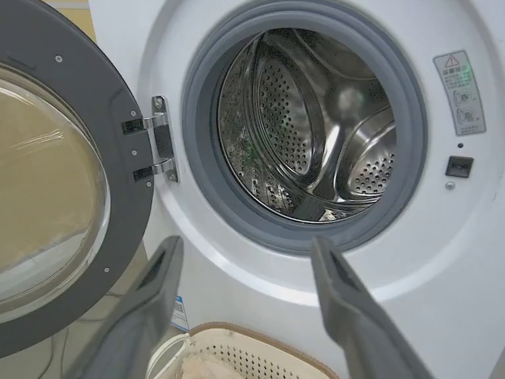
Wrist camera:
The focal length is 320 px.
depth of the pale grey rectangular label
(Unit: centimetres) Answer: Around 30.9 centimetres.
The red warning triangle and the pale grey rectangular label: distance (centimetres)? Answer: Around 3.2 centimetres.
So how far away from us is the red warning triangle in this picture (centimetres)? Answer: Around 30.0 centimetres.
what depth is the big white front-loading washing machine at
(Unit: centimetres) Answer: Around 35.2 centimetres.
